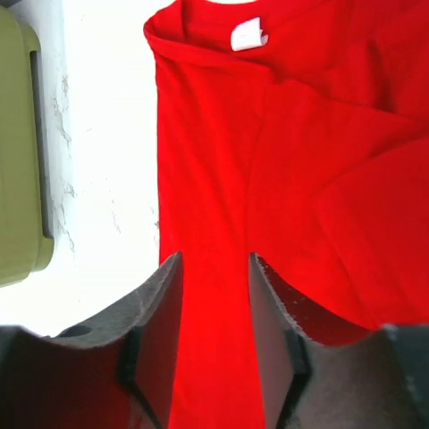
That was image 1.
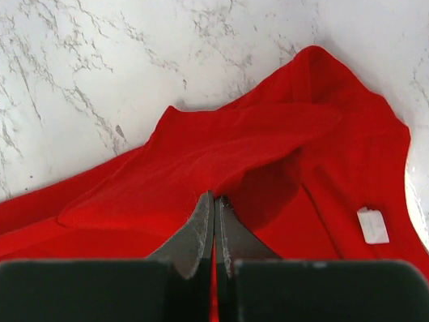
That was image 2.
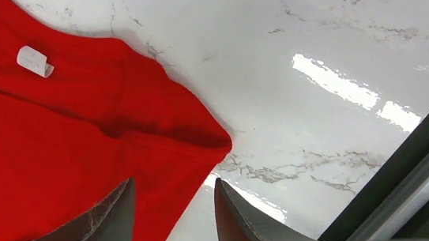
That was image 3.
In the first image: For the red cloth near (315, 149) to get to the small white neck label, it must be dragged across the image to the left.
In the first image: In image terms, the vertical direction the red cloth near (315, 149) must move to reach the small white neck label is up.
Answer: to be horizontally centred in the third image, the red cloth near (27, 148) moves right.
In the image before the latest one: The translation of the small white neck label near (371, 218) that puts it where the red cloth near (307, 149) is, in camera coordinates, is 5 cm left, 5 cm up and 0 cm back.
